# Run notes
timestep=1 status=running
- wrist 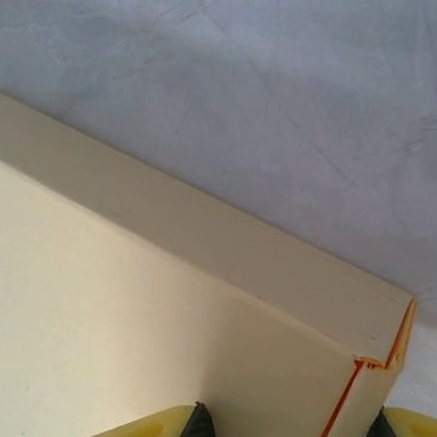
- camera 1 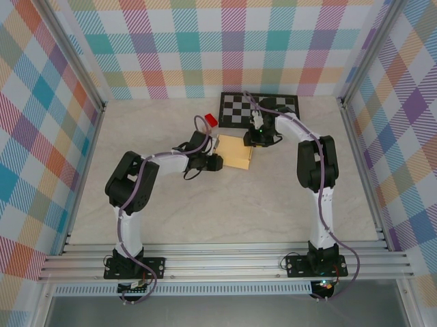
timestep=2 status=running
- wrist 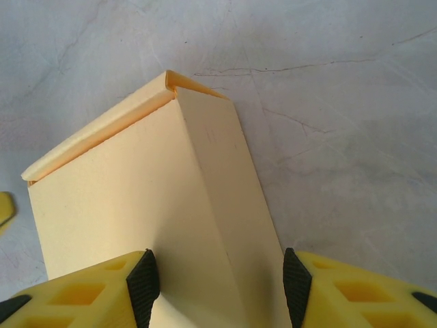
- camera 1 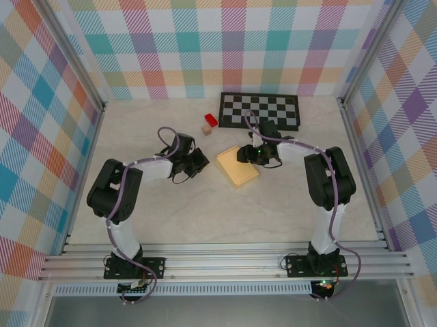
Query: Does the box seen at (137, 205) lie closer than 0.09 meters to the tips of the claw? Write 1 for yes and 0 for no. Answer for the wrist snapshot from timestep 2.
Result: 1
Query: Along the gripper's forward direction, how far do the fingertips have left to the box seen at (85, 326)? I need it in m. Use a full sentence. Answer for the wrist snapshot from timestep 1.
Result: The along-axis distance from the fingertips to the box seen at (85, 326) works out to 0.013 meters.
